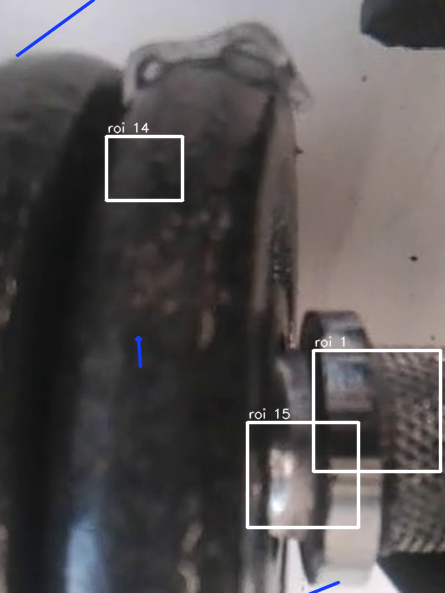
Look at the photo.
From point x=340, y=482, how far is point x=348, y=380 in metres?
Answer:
0.01 metres
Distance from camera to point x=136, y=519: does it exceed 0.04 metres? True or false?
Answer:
true
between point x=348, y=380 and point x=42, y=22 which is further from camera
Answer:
point x=42, y=22
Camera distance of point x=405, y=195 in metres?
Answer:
0.15 metres
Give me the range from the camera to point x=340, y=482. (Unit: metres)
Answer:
0.08 metres
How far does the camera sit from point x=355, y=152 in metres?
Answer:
0.14 metres
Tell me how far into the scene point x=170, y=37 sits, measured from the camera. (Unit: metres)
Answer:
0.14 metres
